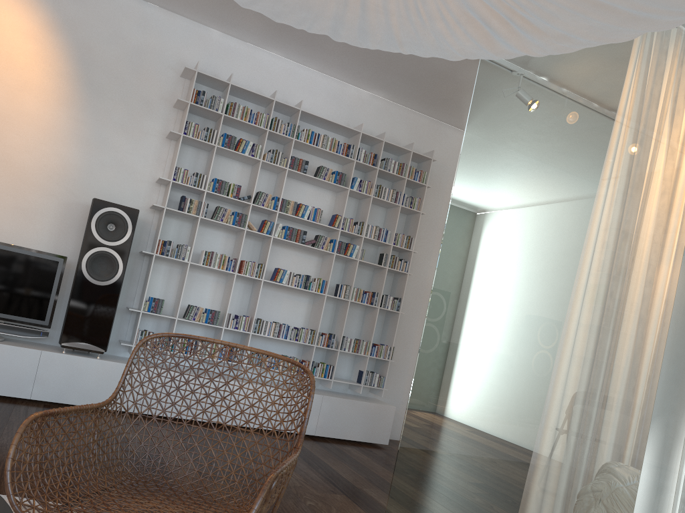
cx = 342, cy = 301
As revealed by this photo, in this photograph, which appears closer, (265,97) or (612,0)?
(612,0)

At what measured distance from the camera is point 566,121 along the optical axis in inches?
80.5

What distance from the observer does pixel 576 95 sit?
80.0 inches

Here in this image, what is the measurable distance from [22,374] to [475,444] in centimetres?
285

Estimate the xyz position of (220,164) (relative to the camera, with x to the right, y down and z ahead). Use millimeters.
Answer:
(-905, -1012, 4385)

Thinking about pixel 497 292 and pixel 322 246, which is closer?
pixel 497 292

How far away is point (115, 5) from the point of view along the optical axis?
4.04m

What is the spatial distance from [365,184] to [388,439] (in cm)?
203

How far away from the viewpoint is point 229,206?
4.43m

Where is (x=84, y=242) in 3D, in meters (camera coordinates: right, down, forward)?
(-1.63, -0.37, 3.74)

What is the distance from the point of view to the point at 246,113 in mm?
4255

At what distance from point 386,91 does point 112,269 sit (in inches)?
100

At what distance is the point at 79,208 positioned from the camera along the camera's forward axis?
13.2 ft

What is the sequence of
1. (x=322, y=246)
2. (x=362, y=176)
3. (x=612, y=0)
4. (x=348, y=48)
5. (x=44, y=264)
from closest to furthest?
1. (x=612, y=0)
2. (x=44, y=264)
3. (x=348, y=48)
4. (x=322, y=246)
5. (x=362, y=176)

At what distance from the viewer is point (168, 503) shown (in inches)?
75.3

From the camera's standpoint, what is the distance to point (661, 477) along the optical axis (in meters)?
1.47

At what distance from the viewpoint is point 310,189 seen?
468 cm

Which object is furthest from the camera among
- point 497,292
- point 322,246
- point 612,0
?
point 322,246

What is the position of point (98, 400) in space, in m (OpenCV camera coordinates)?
(-1.56, 0.64, 3.79)

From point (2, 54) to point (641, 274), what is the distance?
3.98 meters

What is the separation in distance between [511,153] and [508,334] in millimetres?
720

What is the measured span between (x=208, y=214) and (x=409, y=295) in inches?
71.9
